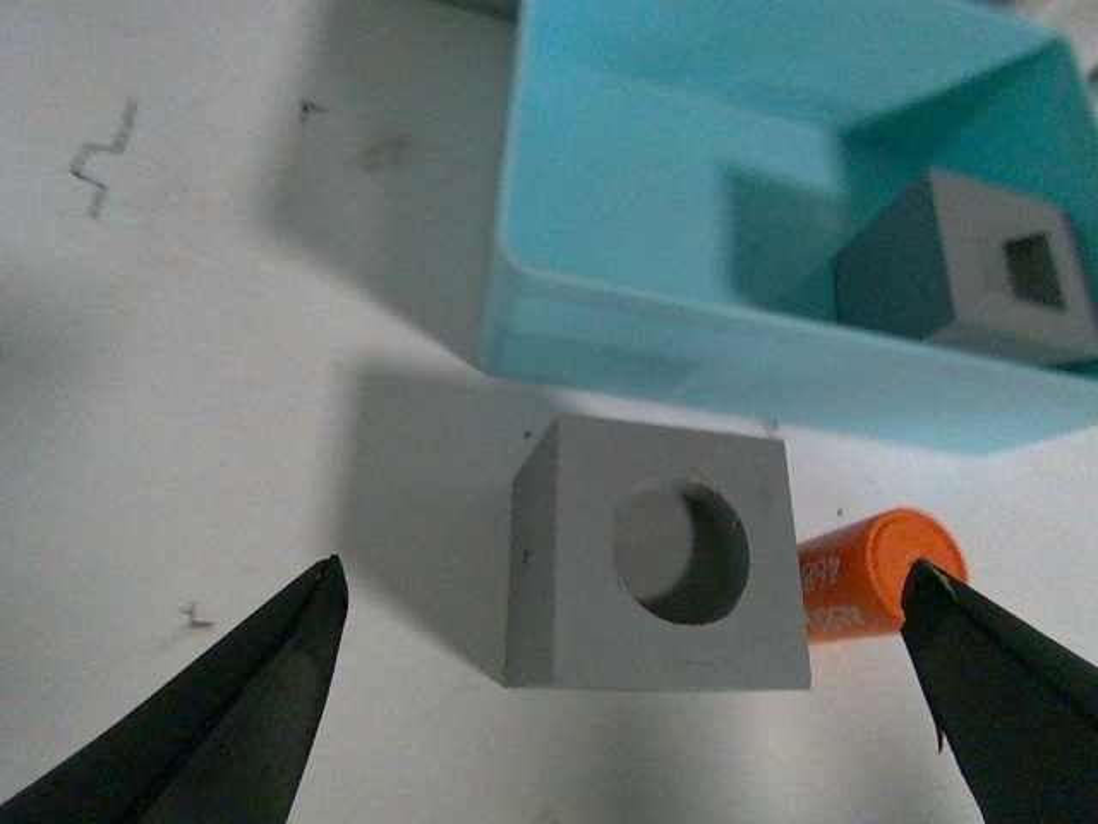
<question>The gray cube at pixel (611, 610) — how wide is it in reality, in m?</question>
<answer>0.108 m</answer>
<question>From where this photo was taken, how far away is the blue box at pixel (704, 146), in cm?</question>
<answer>41.8 cm</answer>
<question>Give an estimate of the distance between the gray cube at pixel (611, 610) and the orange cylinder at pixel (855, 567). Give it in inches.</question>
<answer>4.0 in</answer>
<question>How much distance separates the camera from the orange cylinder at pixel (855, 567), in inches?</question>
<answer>9.9 in</answer>
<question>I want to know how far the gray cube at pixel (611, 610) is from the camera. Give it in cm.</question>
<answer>21.2 cm</answer>
